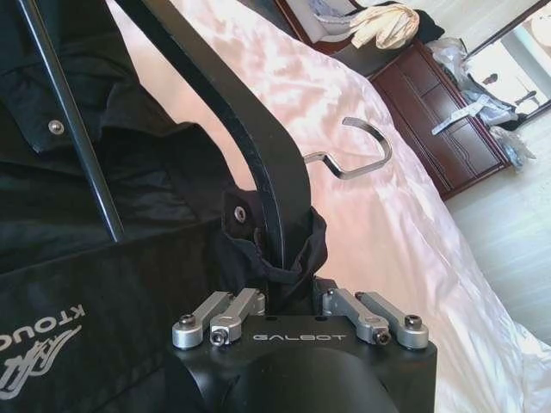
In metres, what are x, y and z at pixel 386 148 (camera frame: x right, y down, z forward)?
(0.316, -0.164, 0.924)

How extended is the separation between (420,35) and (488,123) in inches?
32.82

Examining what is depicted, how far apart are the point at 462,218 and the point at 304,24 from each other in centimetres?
213.5

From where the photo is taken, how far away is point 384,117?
4.157ft

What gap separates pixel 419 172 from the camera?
1181 millimetres

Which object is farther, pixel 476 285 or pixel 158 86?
pixel 476 285

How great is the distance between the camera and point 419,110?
8.507 ft

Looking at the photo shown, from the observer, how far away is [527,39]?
252.6cm

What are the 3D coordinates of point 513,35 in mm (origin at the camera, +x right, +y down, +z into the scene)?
(1864, -1327, 2570)

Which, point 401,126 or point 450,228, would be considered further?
point 401,126

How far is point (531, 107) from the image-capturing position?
2.544 meters

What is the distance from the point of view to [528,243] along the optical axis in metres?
2.665

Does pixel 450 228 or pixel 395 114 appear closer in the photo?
pixel 450 228

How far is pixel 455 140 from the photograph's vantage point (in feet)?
8.087

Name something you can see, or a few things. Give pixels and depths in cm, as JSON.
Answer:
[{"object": "hook", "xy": [386, 151], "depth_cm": 91.8}]

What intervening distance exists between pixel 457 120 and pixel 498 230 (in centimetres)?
104.4

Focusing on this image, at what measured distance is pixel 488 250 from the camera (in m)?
2.822

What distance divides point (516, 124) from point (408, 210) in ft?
7.854
